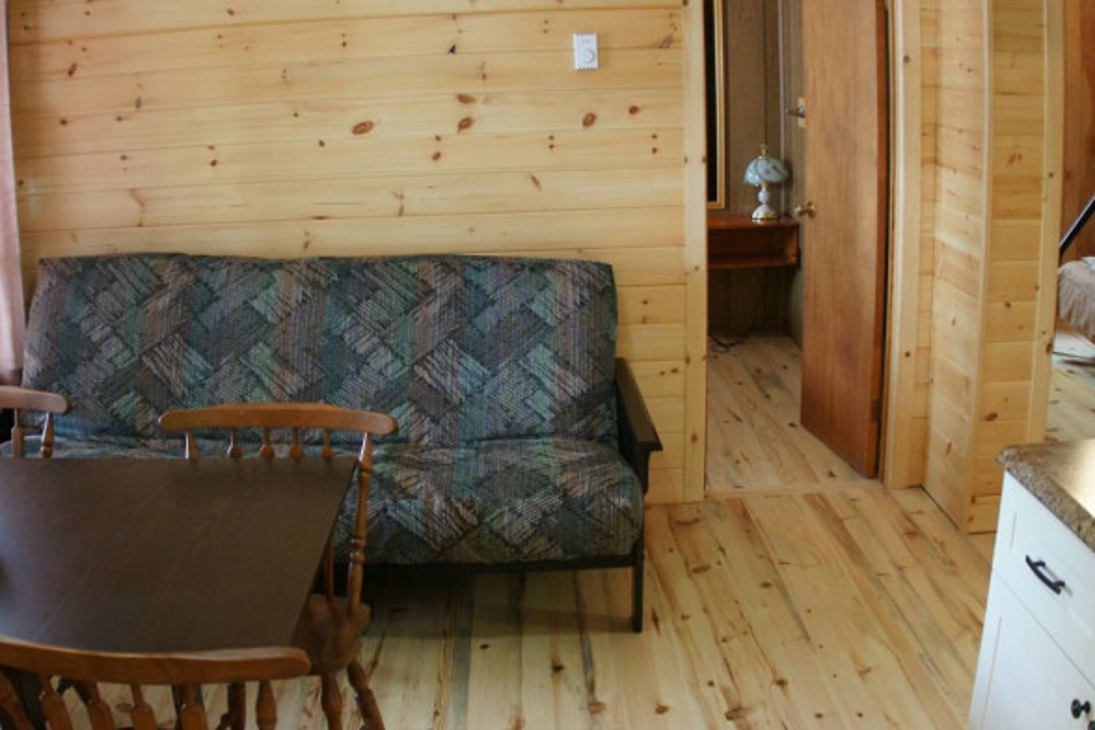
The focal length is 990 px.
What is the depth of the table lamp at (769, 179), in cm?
503.9
